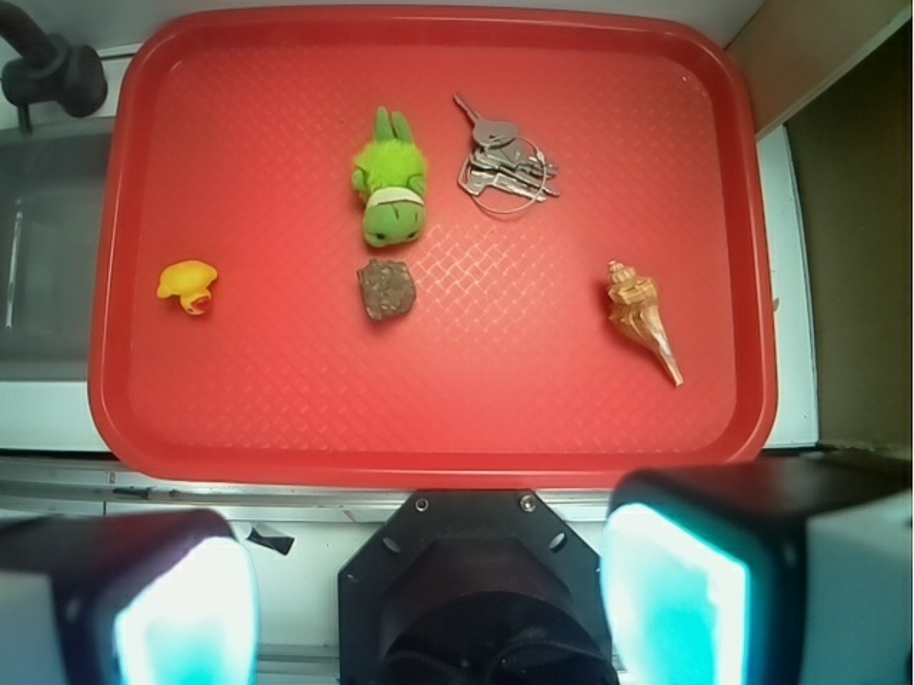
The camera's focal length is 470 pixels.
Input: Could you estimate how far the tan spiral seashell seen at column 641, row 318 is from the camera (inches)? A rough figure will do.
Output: 11 inches from the camera.
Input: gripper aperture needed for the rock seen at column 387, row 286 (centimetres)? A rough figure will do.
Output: I'd say 3 centimetres.
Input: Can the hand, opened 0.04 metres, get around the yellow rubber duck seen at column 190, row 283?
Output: Yes.
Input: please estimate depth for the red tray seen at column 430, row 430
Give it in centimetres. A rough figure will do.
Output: The depth is 28 centimetres.
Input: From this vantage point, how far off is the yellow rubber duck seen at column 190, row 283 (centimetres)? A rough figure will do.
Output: 27 centimetres.
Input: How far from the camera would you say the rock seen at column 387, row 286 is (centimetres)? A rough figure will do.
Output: 26 centimetres, roughly.
